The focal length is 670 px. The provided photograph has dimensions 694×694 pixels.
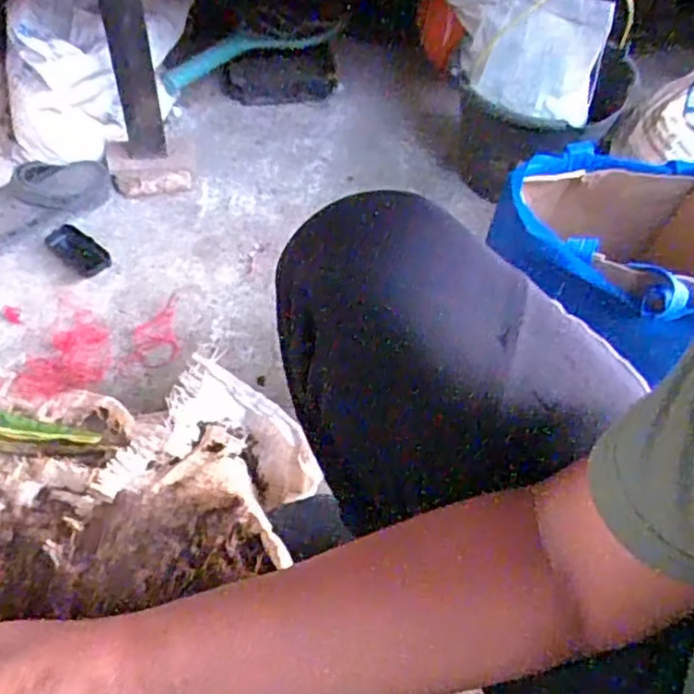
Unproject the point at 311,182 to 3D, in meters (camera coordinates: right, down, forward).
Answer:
(-0.058, -0.272, 1.106)

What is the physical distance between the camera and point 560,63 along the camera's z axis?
89.9 centimetres

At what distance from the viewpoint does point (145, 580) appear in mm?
709

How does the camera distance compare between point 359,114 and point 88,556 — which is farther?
point 359,114

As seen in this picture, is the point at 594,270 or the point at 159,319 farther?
the point at 159,319

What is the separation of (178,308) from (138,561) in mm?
361

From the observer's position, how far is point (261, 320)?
939 mm

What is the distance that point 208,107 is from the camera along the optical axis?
1196 mm

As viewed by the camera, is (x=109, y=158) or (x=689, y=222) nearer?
(x=689, y=222)

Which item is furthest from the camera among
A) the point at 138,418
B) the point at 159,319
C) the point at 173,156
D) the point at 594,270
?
the point at 173,156

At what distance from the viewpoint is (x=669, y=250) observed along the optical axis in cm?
89.6

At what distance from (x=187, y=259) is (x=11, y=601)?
518 millimetres

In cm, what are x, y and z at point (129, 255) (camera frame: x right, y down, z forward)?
(-32.6, -13.7, 99.3)

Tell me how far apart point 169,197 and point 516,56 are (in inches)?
21.74

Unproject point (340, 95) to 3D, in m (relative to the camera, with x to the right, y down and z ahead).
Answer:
(-0.012, -0.443, 1.185)

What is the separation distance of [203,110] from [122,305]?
45.0 centimetres

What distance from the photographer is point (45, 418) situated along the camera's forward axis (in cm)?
83.7

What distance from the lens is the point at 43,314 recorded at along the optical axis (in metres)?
0.912

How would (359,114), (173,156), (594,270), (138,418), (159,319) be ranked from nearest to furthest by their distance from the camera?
1. (594,270)
2. (138,418)
3. (159,319)
4. (173,156)
5. (359,114)

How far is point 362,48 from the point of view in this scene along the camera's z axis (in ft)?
3.643

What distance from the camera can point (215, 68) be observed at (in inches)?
46.94

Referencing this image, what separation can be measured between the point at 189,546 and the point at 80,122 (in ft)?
2.247

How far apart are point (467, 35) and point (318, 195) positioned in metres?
0.321
